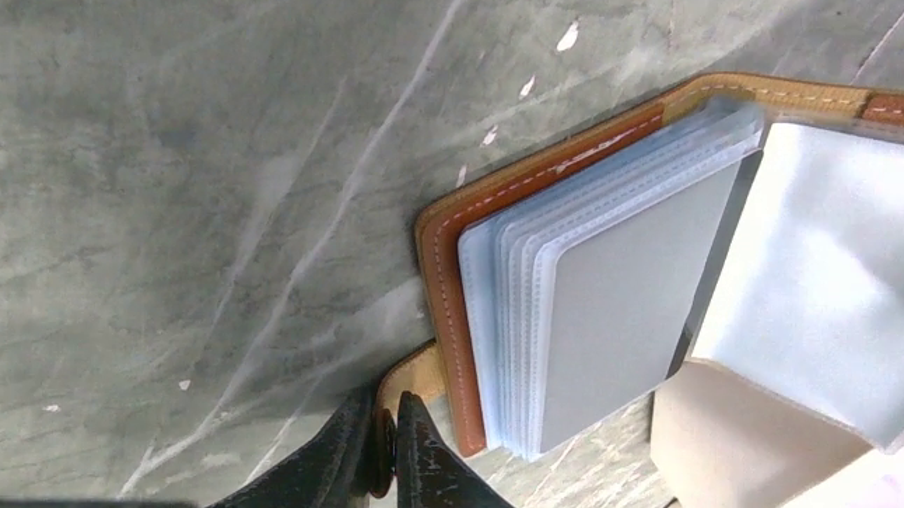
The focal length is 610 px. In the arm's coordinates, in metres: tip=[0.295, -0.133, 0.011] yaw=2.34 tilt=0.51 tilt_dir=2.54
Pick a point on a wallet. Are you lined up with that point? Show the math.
Wallet: at (733, 258)
Spot straight below the gripper: (379, 390)
Error right in the image ~ 0.093 m
Error up in the image ~ 0.021 m
Image right, in the arm's axes = (cos(yaw), sin(yaw)) = (cos(2.34), sin(2.34)) = (-0.696, 0.718)
Image up, in the arm's axes = (-sin(yaw), cos(yaw)) = (-0.718, -0.696)
Move = error right * image right + error up * image up = 0.093 * (-0.696, 0.718) + 0.021 * (-0.718, -0.696) = (-0.080, 0.052) m
Goal = tip + move = (0.295, -0.133) + (-0.080, 0.052) = (0.215, -0.081) m
Distance to move = sqrt((-0.080)**2 + 0.052**2) = 0.095 m
Lined up (within 0.02 m)? 0.095 >= 0.02, so no
